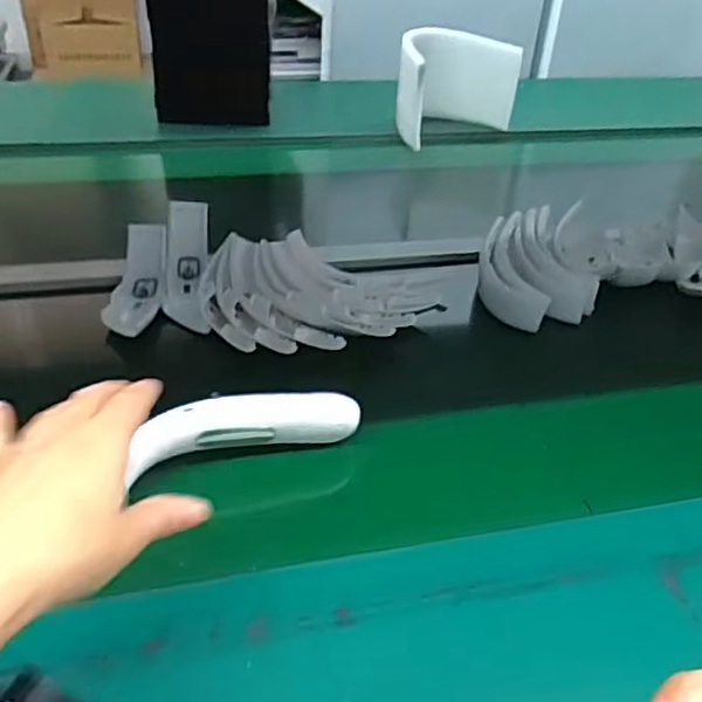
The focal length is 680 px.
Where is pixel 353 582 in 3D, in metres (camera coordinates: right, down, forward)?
(0.002, 0.148, 0.438)

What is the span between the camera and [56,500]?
25.5 cm

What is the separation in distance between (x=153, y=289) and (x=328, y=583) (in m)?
0.40

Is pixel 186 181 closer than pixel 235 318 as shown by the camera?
No

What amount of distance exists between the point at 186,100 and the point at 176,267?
524mm

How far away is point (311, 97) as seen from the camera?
1578mm

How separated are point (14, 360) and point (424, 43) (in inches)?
37.10

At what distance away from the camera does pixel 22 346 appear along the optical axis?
1.31 m

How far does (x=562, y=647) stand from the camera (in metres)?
0.38

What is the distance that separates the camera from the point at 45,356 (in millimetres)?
1343

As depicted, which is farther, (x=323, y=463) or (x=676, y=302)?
(x=676, y=302)

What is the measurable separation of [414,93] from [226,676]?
887 millimetres

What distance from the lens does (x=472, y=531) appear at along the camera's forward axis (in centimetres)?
55.0

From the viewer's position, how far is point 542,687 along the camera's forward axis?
35.8cm

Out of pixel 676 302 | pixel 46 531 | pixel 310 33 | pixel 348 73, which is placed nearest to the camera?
pixel 46 531

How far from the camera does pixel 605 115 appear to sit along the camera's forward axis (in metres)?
1.57

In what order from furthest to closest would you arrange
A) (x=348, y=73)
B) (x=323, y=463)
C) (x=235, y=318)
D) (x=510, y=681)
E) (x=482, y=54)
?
(x=348, y=73) → (x=482, y=54) → (x=235, y=318) → (x=323, y=463) → (x=510, y=681)

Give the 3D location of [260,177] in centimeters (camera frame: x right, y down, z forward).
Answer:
(-16.1, -30.9, 121.7)

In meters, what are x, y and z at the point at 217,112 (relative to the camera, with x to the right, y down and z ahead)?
(-0.226, -0.402, 1.155)

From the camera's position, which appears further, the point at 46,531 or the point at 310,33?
the point at 310,33

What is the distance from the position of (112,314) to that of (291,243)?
7.64 inches

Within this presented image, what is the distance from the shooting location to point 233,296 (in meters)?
0.67

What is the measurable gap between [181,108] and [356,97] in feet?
1.83
